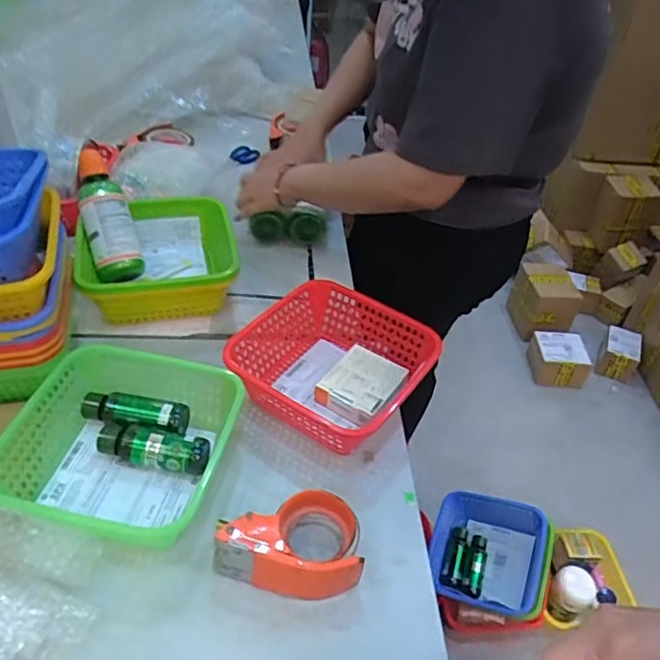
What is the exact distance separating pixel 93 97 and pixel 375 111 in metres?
0.642

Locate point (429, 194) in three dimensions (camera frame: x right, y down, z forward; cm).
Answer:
(13.1, -17.8, 76.8)

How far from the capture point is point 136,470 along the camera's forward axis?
67.5cm

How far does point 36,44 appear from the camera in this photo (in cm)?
110.2

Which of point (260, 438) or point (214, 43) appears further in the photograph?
point (214, 43)

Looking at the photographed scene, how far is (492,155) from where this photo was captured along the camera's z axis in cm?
97.8

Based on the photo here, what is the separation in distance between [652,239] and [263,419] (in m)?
2.379

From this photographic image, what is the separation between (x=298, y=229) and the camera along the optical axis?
1033 millimetres

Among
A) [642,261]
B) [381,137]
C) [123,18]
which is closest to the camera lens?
[381,137]

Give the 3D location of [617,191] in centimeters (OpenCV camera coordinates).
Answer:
(117.8, -56.5, 238.2)

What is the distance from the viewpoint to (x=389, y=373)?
79.1 cm

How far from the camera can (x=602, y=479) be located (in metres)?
1.764

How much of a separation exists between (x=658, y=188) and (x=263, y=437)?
7.776ft

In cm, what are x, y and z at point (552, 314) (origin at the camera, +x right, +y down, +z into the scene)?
(80.9, -5.6, 211.4)

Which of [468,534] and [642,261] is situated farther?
[642,261]

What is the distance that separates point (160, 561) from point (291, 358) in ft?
1.102

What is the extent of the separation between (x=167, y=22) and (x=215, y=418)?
904 millimetres

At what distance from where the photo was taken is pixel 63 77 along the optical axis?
1158 mm

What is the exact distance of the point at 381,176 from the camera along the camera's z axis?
78.6cm

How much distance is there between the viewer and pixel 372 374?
0.785m

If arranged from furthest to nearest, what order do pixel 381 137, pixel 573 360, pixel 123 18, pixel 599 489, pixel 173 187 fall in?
pixel 573 360 > pixel 599 489 > pixel 123 18 > pixel 173 187 > pixel 381 137

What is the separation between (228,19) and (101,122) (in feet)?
1.198
